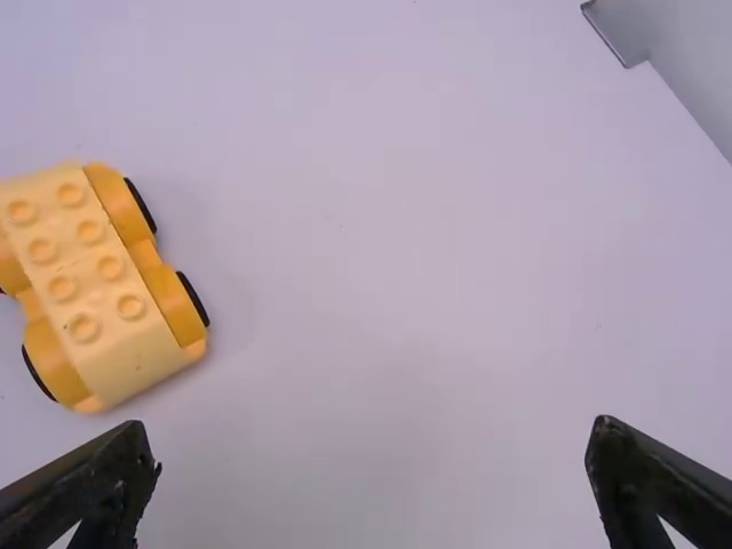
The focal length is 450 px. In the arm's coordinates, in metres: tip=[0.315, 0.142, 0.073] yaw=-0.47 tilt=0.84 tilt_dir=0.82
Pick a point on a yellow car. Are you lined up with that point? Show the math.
Yellow car: at (92, 285)
Where the gripper would land if lowered straight down: (296, 444)
Offset right in the image: about -0.079 m
Offset up in the image: about 0.053 m
Image right, in the arm's axes = (cos(yaw), sin(yaw)) = (cos(-0.47), sin(-0.47)) = (0.892, -0.453)
Image up, in the arm's axes = (-sin(yaw), cos(yaw)) = (0.453, 0.892)
Move = offset right * image right + offset up * image up = -0.079 * (0.892, -0.453) + 0.053 * (0.453, 0.892) = (-0.046, 0.083) m
Goal = tip + move = (0.315, 0.142) + (-0.046, 0.083) = (0.269, 0.225) m
Distance to move = sqrt((-0.046)^2 + 0.083^2) = 0.095 m
Lined up (within 0.02 m)? 0.095 >= 0.02, so no
